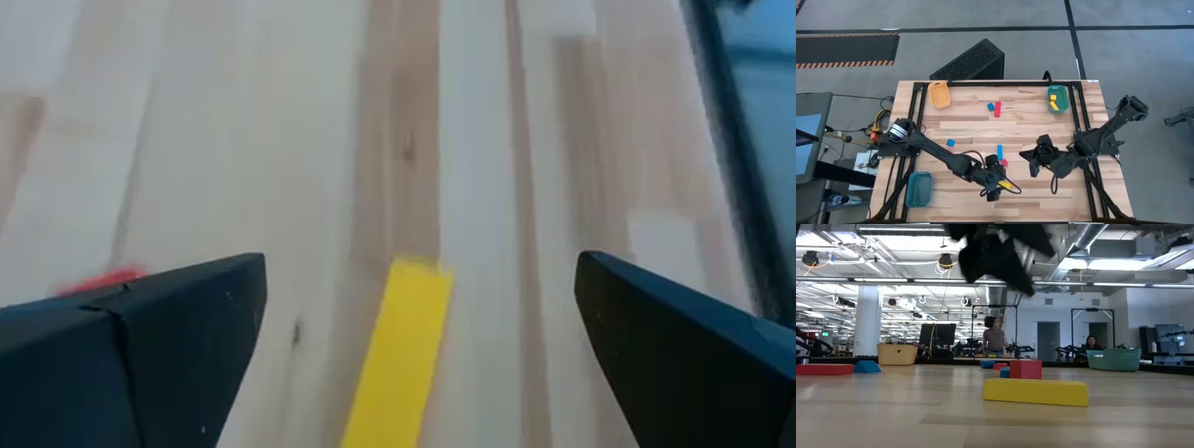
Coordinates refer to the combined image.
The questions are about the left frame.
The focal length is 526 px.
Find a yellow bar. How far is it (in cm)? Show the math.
Pixel: (400, 364)
Edges: (365, 360), (435, 377)
Size in pixels = √((435 − 365)² + (377 − 360)²) = 72 px
Actual size ≈ 2.5 cm
Depth = focal length × actual size / size in pixels = 526 × 2.5 / 72 = 18.3 cm
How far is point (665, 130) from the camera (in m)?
0.256
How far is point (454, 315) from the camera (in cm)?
21.1
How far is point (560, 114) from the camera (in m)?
0.254
